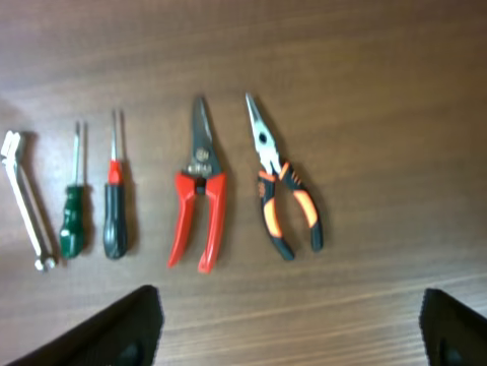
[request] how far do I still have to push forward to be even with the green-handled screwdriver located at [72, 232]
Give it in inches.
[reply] Looks like 8.0 inches.
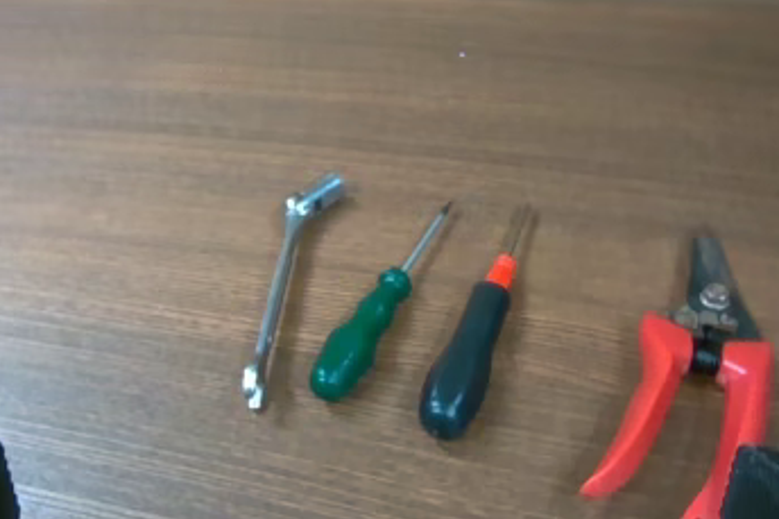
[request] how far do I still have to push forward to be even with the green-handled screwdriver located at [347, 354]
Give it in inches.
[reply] Looks like 6.7 inches.
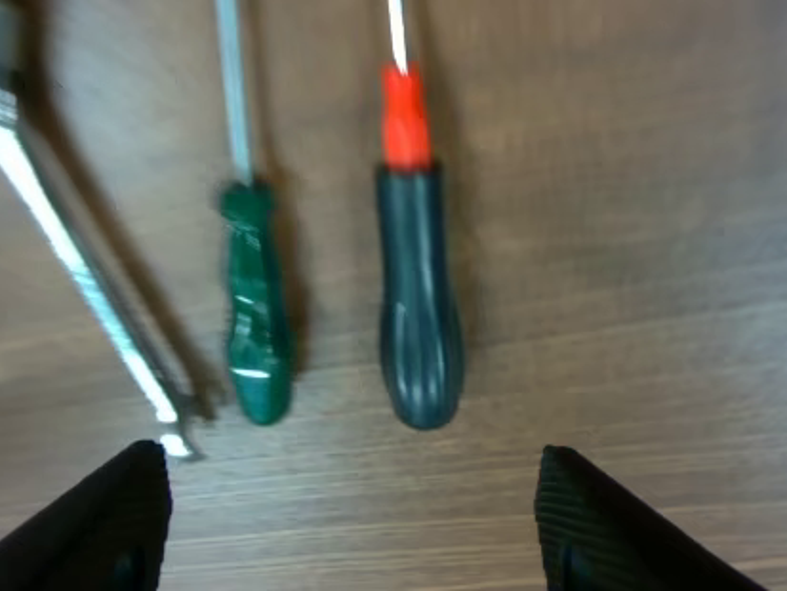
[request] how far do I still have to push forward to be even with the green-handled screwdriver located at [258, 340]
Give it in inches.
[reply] Looks like 2.9 inches.
